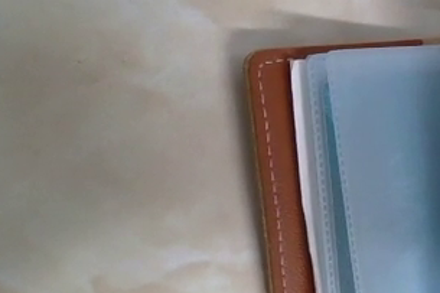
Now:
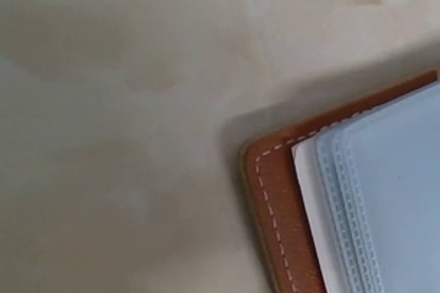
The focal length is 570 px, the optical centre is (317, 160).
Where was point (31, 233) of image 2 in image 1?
[203, 137]
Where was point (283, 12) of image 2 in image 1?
[378, 6]
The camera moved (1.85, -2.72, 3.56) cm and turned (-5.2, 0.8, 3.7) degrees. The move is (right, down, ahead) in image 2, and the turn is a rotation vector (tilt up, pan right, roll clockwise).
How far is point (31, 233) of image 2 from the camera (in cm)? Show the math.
Match in image 1: (203, 137)
Lens distortion: small
Corrected for the turn = (203, 137) rotated by (5.2, -0.8, -3.7) degrees = (191, 93)
Disparity in x = 191 - 31 = 160 px
Pixels from centre = 191 - 317 = -126 px
Depth = (focal length * move right - pixels from centre * move ahead) / disparity = (570 * 1.85 - (-126) * 3.56) / 160 = (1054.5 - (-448.56)) / 160 = 1503.06 / 160 = 9.4 cm
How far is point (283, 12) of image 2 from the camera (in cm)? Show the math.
Match in image 1: (378, 6)
Lens distortion: small
Corrected for the turn = (378, 6) rotated by (5.2, -0.8, -3.7) degrees = (360, -54)
Disparity in x = 360 - 283 = 77 px
Pixels from centre = 360 - 317 = 43 px
Depth = (focal length * move right - pixels from centre * move ahead) / disparity = (570 * 1.85 - 43 * 3.56) / 77 = (1054.5 - 153.08) / 77 = 901.42 / 77 = 11.7 cm
